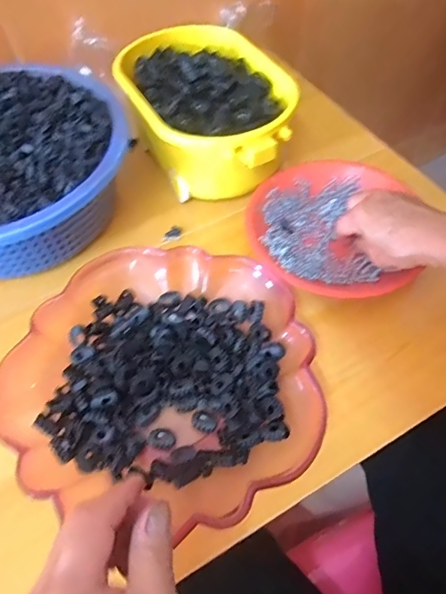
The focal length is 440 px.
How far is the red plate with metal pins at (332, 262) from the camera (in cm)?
48.3
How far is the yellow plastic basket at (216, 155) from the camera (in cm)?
53.2
